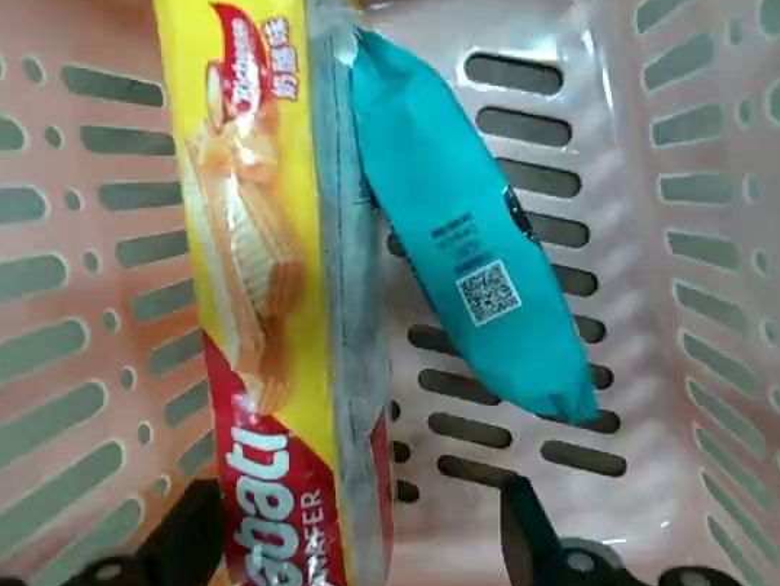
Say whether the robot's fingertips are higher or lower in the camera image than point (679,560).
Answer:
In the camera image, the robot's fingertips appear higher than point (679,560).
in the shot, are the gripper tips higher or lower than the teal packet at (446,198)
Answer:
In the shot, the gripper tips appear lower than the teal packet at (446,198).
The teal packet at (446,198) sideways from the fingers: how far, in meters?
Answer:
Approximately 0.023 m right.
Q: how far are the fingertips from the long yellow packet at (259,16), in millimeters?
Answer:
It measures 119 mm.
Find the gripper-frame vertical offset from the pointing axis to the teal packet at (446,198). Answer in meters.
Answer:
Move 0.080 m up.
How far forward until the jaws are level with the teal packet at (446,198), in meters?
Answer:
Estimated 0.012 m.
